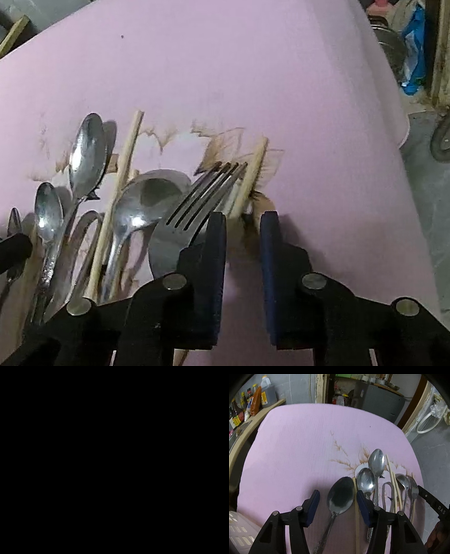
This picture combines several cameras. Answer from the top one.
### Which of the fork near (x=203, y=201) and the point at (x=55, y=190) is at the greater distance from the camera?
point at (x=55, y=190)

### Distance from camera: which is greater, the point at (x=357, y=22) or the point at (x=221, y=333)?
point at (x=357, y=22)

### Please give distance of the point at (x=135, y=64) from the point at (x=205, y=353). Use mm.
198

